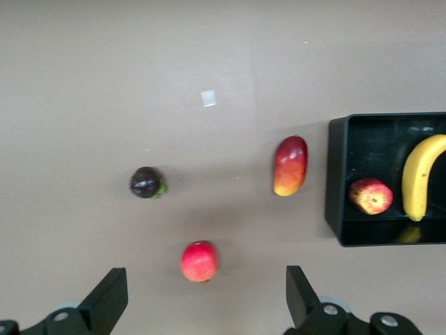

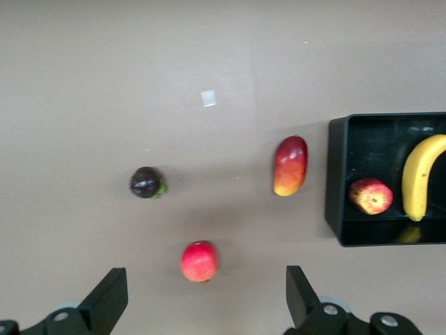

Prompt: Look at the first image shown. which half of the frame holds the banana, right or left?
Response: right

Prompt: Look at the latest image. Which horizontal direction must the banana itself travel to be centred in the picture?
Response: left

